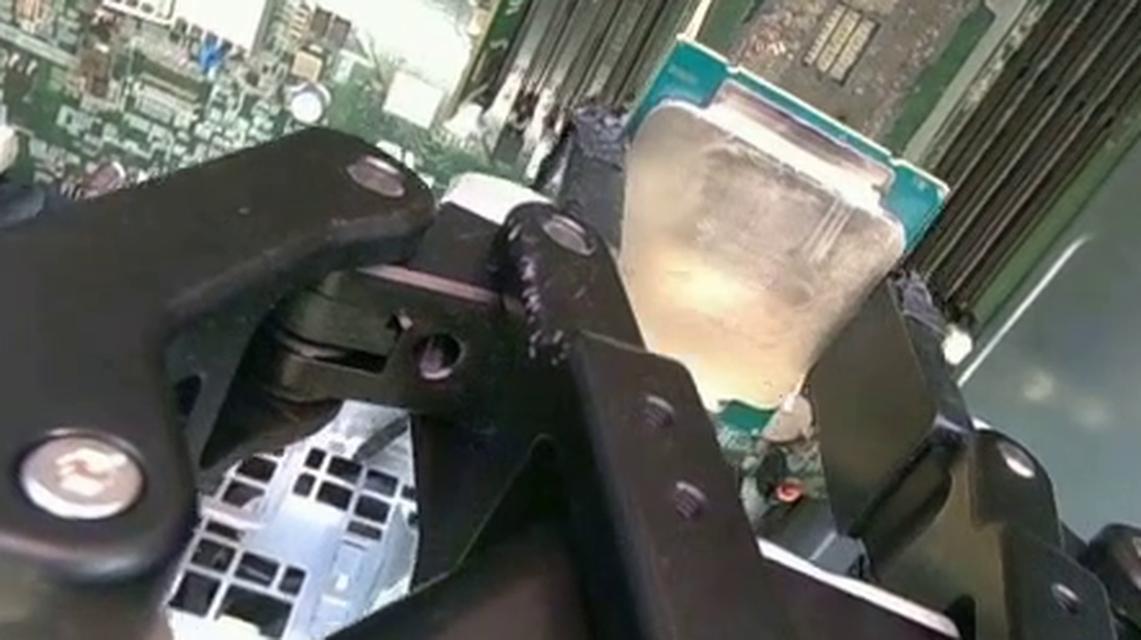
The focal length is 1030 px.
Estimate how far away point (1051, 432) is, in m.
0.288
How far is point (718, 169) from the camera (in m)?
0.139
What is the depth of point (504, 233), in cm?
11.1
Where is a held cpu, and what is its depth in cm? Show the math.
Pixel: (755, 225)
Edges: (625, 173), (852, 307)
Apparent size = sqrt((852 - 625)^2 + (307 - 173)^2) = 264 px
Real size ≈ 3.9 cm
Depth = focal length * real size / apparent size = 1030 * 3.9 / 264 = 15.2 cm
